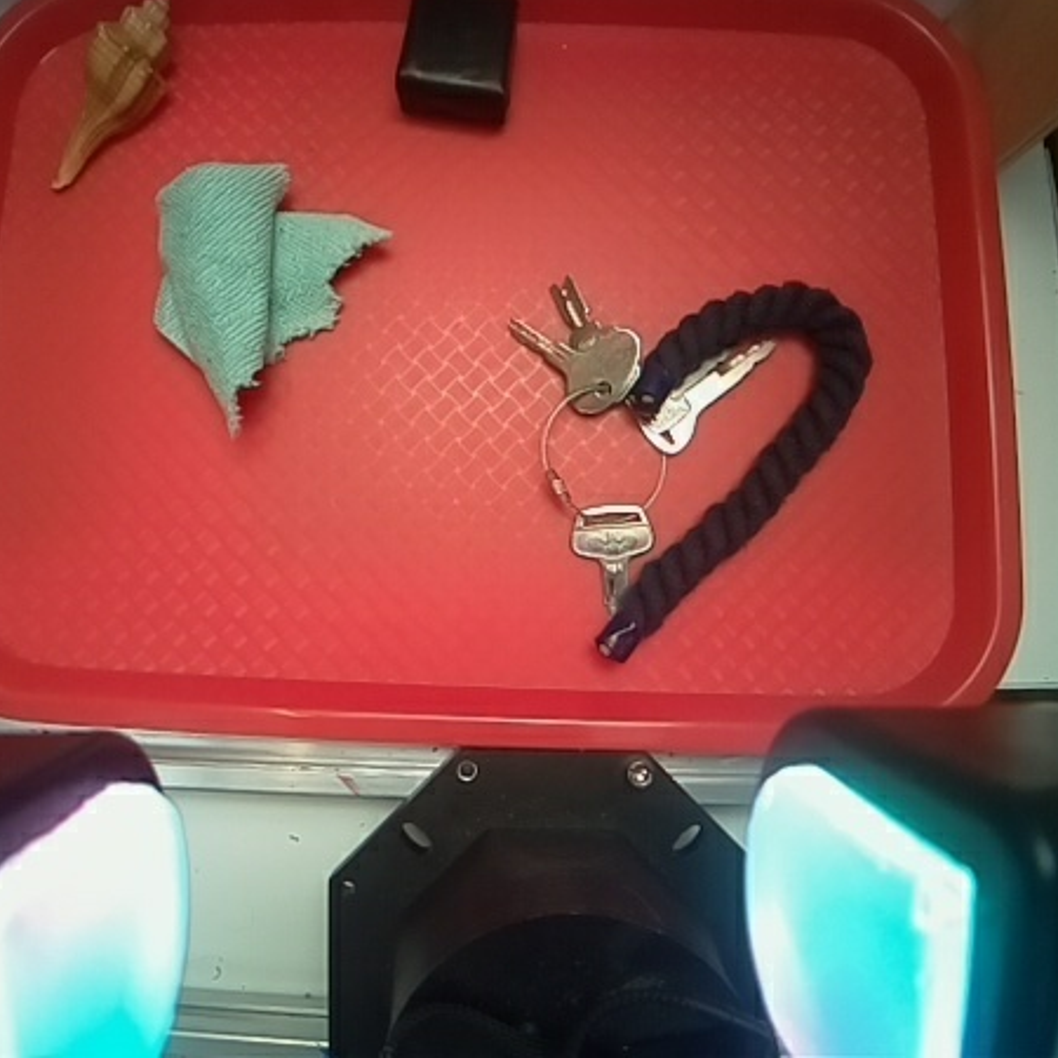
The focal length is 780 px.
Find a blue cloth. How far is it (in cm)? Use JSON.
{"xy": [245, 280], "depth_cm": 27.8}
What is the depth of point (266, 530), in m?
0.29
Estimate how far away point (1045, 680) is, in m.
0.29
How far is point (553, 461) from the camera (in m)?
0.29
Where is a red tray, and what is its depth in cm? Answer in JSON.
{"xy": [426, 633], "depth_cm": 28.9}
